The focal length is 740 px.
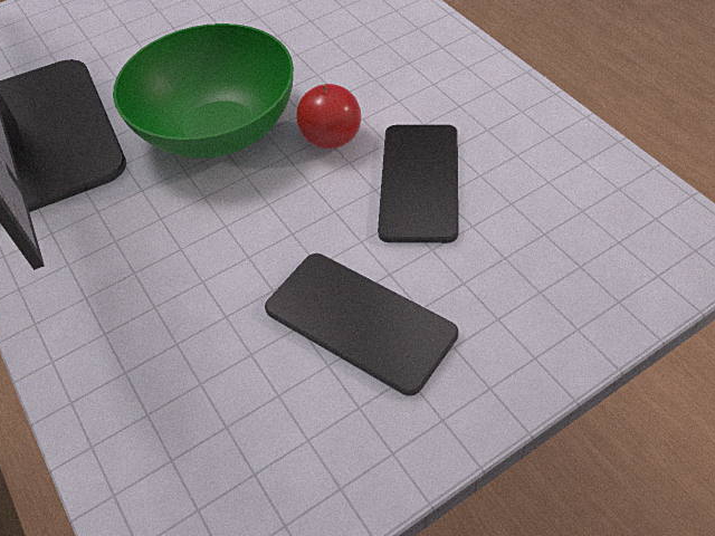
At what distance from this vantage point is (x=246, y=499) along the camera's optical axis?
0.546 meters

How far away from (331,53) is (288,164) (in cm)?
18.5

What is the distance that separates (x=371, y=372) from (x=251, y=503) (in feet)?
0.442

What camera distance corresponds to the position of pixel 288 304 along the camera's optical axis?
63.9 centimetres

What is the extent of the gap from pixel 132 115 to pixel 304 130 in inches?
7.09

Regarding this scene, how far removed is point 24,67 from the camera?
0.891 metres

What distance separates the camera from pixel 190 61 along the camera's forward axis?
0.818 meters

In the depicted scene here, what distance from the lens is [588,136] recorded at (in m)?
0.745

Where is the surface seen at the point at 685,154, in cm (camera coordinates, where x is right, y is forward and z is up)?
(88.4, 195.3, 30.6)

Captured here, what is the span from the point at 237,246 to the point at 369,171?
0.502 ft

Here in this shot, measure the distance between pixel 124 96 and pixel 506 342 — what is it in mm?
460

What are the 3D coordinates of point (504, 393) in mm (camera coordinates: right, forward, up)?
(116, 580, -100)

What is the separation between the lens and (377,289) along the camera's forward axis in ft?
2.103

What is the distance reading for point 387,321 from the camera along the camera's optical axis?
62.1cm

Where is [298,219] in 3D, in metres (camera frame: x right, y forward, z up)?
(-0.056, 0.709, 0.047)

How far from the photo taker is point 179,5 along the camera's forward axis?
947 millimetres

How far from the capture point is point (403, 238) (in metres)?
0.675

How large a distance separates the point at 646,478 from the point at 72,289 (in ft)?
3.906
